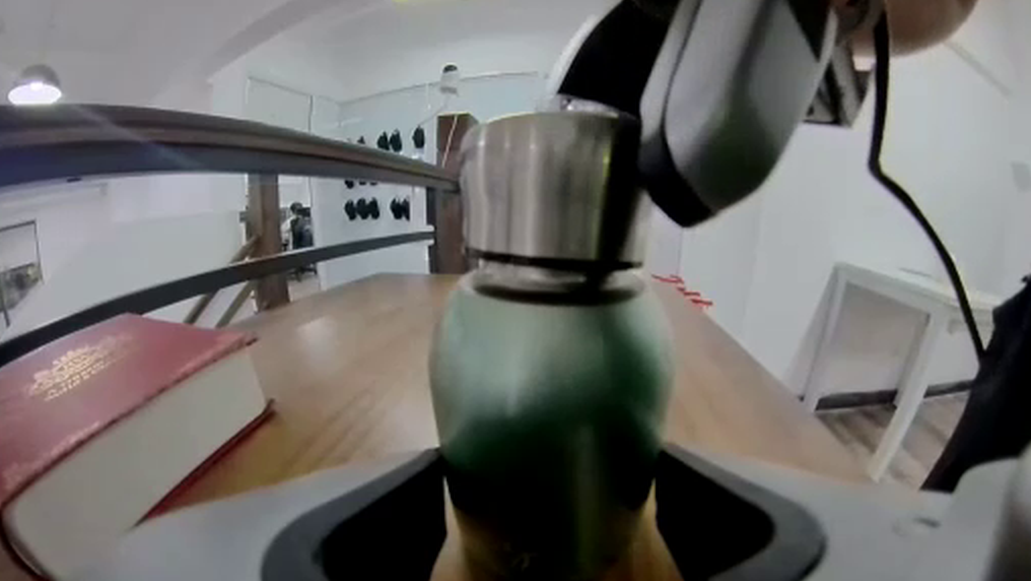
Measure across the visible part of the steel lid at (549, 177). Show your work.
Physical size ≈ 3.8 cm
Edges: (544, 109), (557, 269)
Apparent size = sqrt((557 - 544)^2 + (269 - 109)^2) = 161 px
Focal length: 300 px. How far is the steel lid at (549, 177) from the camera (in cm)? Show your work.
Distance from the camera = focal length * physical size / apparent size = 300 * 3.8 / 161 = 7.1 cm
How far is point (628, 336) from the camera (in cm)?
7.6
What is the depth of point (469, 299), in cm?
8.3
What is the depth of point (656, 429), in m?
0.087
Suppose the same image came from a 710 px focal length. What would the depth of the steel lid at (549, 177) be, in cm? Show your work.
Distance from the camera = focal length * physical size / apparent size = 710 * 3.8 / 161 = 16.8 cm
